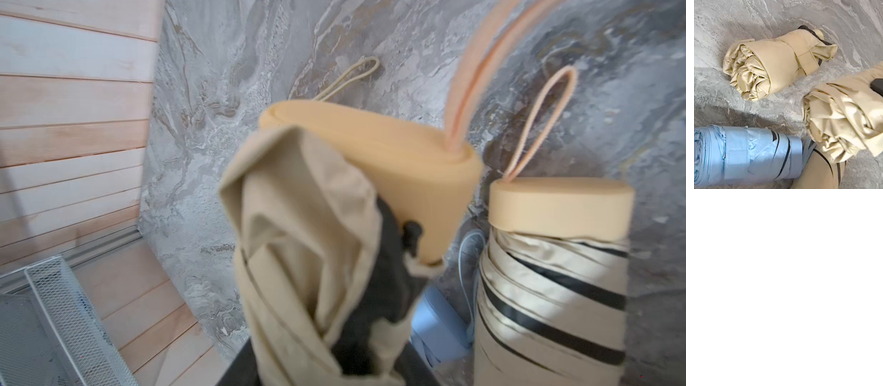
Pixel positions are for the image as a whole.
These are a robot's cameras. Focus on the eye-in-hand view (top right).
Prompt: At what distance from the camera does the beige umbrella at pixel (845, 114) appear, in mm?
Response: That's 234 millimetres.

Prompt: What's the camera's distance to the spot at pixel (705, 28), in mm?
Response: I'd estimate 298 millimetres.

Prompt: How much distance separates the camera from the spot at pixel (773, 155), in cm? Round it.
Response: 28 centimetres, roughly.

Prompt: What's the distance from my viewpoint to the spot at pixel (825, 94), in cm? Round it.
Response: I'd say 25 centimetres.

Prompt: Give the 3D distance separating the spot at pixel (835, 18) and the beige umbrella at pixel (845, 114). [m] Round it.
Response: Somewhere around 0.27 metres.

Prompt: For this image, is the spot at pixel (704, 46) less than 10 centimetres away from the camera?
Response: no

